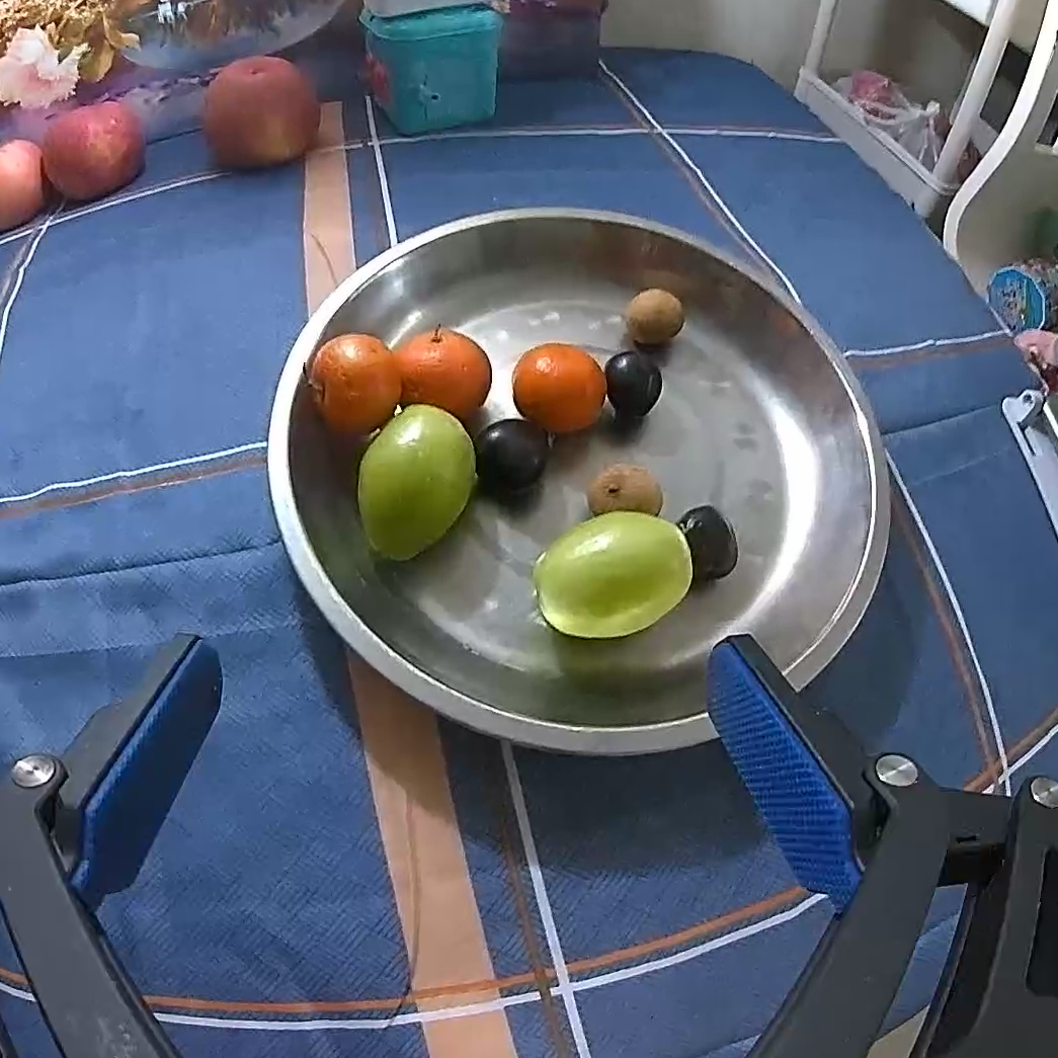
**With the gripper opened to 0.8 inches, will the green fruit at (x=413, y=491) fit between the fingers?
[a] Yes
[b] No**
[b] No

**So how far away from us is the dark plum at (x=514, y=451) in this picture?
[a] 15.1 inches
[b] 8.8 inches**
[b] 8.8 inches

